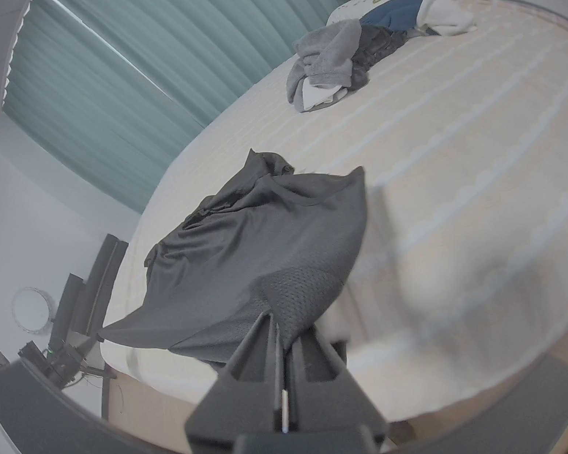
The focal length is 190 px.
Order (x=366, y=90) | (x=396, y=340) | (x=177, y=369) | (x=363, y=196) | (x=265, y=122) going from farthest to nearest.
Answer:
1. (x=265, y=122)
2. (x=366, y=90)
3. (x=177, y=369)
4. (x=363, y=196)
5. (x=396, y=340)

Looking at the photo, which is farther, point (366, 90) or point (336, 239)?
point (366, 90)

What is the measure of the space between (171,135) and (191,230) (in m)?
1.64

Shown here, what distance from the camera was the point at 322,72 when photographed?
28.4 centimetres

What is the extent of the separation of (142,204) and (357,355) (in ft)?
9.07

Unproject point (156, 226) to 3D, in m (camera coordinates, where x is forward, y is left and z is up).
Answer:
(0.683, 0.522, -0.004)

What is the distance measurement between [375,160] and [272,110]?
43.1cm

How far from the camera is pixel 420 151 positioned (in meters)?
0.18

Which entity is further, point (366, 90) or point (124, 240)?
point (124, 240)

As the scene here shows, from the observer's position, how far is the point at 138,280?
21.24 inches

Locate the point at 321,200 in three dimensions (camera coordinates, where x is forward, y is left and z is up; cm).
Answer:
(21.1, -4.2, 3.0)

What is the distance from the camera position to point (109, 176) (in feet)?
5.48

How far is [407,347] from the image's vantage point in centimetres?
12.1

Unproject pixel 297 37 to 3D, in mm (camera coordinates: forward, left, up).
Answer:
(1000, -113, 1393)

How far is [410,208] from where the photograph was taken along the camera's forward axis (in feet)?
0.55

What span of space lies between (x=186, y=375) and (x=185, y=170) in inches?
33.33

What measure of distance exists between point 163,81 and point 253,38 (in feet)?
2.61

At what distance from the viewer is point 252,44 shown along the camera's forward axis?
3.318ft

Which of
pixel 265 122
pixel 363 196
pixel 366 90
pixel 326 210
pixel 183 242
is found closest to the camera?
pixel 363 196

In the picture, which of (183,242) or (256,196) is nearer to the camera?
(256,196)

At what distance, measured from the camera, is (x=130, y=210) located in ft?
6.90

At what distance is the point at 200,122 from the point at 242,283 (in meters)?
1.72

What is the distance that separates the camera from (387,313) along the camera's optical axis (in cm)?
14.3
